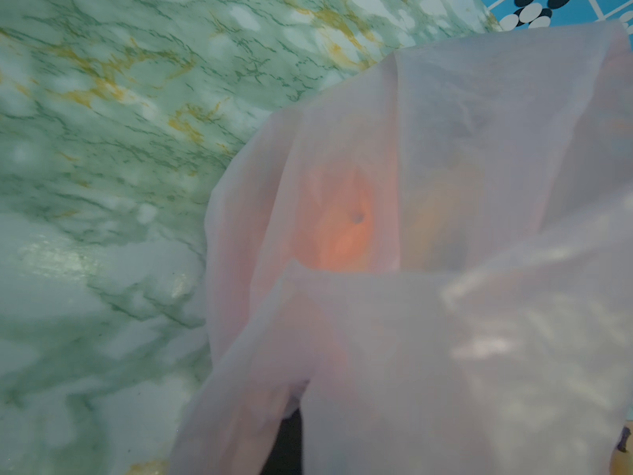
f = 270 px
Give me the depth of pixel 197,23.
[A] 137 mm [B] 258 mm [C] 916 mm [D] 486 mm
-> A
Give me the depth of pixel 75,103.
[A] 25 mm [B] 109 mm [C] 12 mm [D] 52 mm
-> B
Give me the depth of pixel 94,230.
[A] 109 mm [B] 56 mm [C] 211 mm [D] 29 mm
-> A
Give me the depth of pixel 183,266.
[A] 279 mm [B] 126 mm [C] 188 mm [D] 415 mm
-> B
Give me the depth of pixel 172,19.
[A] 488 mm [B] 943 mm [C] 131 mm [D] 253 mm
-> C
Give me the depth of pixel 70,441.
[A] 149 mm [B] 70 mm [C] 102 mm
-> C
